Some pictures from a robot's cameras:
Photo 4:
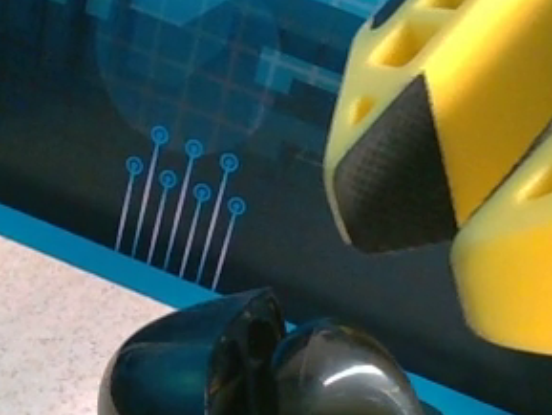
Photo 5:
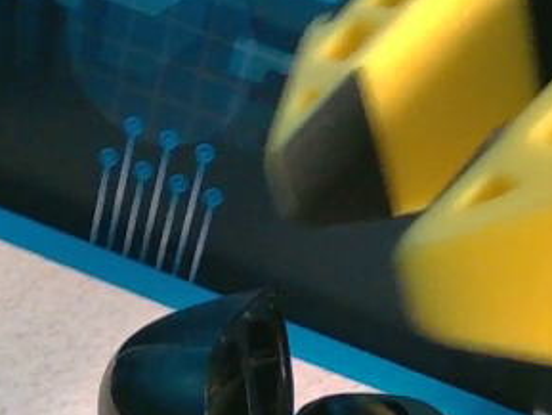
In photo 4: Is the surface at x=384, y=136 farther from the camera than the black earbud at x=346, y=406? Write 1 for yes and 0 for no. 1
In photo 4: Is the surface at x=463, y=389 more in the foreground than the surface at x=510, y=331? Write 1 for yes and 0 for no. 0
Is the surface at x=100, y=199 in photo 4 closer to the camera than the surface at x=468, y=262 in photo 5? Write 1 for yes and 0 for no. 0
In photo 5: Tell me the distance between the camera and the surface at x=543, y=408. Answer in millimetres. 695 millimeters
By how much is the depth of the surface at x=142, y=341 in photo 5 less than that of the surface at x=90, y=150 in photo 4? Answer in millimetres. 691 millimeters
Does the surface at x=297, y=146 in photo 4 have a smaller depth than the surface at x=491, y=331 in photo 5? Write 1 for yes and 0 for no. 0
